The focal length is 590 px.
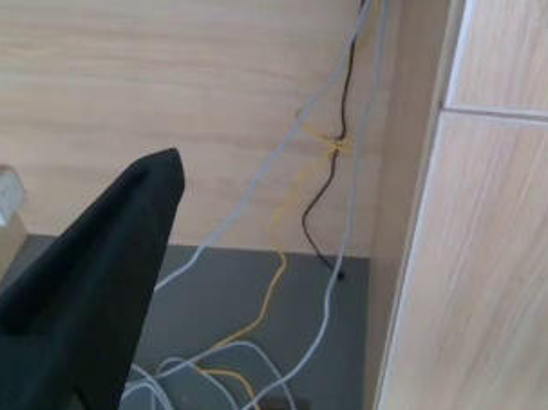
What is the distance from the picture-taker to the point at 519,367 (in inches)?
22.96

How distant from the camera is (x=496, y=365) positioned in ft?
1.934

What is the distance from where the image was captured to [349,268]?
4.195 feet

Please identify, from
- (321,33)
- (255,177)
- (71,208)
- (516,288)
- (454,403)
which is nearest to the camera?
(516,288)

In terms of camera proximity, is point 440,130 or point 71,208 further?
point 71,208

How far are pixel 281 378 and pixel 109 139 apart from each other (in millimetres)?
542

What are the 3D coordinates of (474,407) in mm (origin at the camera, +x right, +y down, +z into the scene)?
(226, 229, 668)

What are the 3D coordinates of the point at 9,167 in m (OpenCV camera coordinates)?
(-0.496, -0.073, 1.272)

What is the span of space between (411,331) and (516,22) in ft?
1.094

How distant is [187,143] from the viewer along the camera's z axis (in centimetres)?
115.2

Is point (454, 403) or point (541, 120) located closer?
point (541, 120)

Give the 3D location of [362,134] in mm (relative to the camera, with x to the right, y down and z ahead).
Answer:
(156, -121, 1053)

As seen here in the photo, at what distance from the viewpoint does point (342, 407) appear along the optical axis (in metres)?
1.114

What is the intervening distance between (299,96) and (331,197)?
0.795 ft

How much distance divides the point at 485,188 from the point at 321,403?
0.815 m

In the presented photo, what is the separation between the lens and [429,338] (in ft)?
1.854

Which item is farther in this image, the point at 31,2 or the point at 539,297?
the point at 31,2

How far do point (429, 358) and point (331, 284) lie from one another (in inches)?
26.53

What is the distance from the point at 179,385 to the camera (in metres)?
1.176

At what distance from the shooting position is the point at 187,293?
1293 mm

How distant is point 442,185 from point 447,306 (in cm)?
15.7

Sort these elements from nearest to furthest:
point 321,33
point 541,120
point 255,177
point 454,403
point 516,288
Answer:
point 541,120, point 516,288, point 454,403, point 321,33, point 255,177

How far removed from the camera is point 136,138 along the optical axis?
3.832ft
